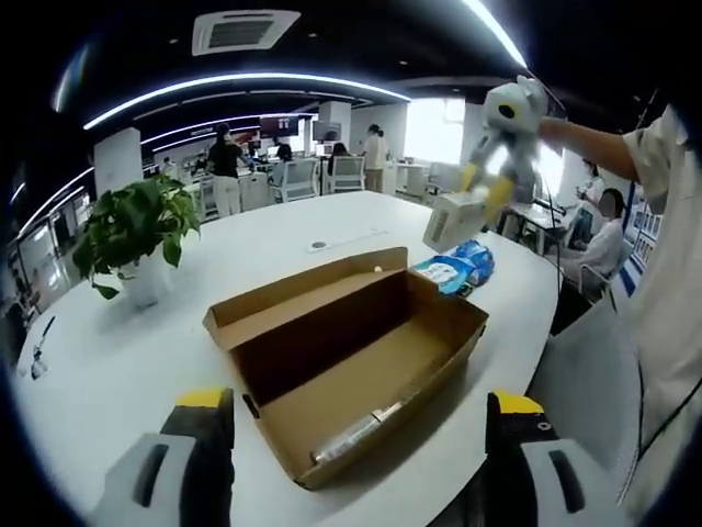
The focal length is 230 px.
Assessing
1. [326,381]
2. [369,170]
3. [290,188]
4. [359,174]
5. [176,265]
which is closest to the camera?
[326,381]

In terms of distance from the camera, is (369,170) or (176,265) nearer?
(176,265)

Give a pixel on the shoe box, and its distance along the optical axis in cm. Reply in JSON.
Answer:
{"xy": [348, 363], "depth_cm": 31.2}

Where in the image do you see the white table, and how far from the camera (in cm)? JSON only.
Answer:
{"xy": [252, 247], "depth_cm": 63.1}

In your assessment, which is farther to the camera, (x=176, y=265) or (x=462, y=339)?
(x=176, y=265)

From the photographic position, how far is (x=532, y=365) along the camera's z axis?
30.1 centimetres

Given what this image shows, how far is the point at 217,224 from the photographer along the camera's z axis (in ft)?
2.716

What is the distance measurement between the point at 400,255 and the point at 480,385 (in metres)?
0.245

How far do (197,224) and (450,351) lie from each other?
0.635 meters

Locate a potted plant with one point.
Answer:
(137, 231)

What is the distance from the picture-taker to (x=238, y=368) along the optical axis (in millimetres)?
220

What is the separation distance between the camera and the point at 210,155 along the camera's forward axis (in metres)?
1.878

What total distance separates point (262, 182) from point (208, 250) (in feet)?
8.273

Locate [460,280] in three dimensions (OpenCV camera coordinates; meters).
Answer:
(0.197, -0.010, 0.435)

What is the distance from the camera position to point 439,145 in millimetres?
4086

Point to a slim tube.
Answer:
(358, 435)

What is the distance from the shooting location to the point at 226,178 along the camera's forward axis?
215.0 cm

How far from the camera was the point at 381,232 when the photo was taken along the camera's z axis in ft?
2.461

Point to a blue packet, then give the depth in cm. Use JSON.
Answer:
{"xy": [459, 267], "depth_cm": 48.0}

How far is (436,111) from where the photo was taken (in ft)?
12.504

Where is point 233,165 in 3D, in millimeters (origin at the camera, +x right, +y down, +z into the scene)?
(-1498, -1399, 2117)

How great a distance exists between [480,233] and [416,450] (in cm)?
85.4
